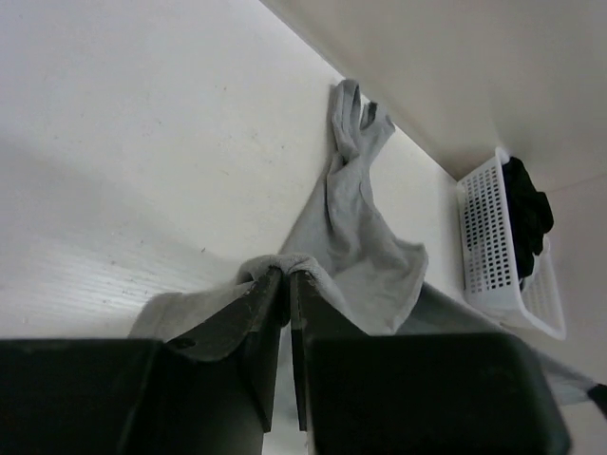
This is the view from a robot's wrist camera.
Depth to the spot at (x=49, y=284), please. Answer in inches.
The spot at (x=49, y=284) sits about 10 in away.
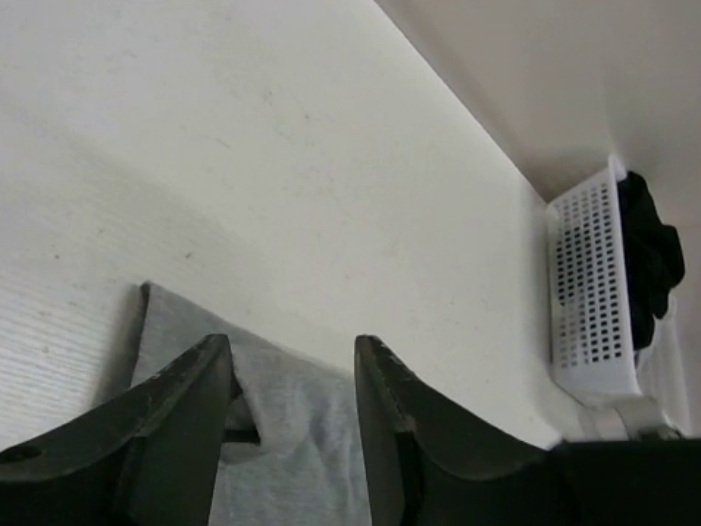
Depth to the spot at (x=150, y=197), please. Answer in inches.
The spot at (x=150, y=197) sits about 13 in away.
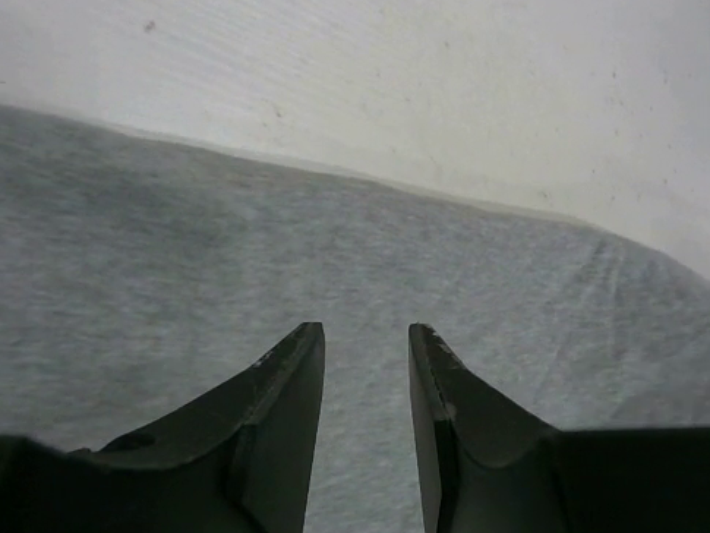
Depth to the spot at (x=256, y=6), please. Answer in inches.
The spot at (x=256, y=6) sits about 9 in away.
